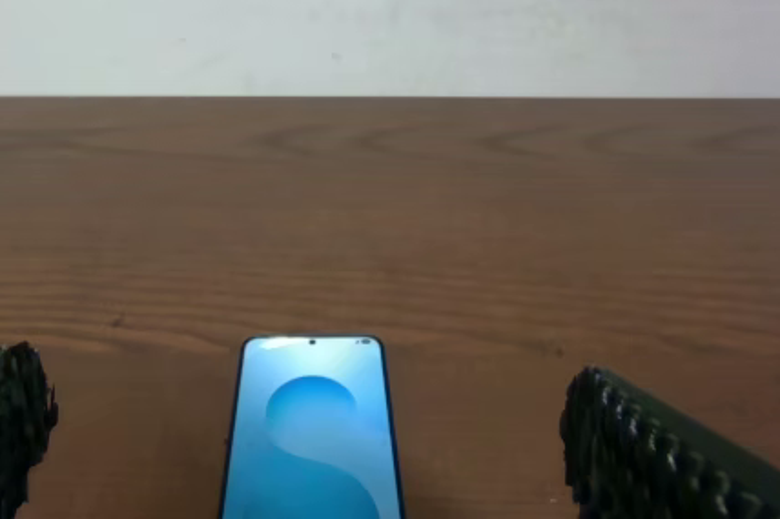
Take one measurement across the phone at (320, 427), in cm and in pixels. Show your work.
True size ~ 7.5 cm
Edge pixels: (232, 427), (392, 427)
Apparent size = 392 - 232 = 160 px
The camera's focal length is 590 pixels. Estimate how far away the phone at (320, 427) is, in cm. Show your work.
Distance from the camera = focal length * true size / apparent size = 590 * 7.5 / 160 = 27.7 cm
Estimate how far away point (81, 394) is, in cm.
30.1
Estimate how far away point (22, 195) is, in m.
0.463
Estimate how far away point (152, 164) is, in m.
0.502
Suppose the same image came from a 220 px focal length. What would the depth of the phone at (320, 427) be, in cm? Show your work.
Distance from the camera = focal length * true size / apparent size = 220 * 7.5 / 160 = 10.3 cm
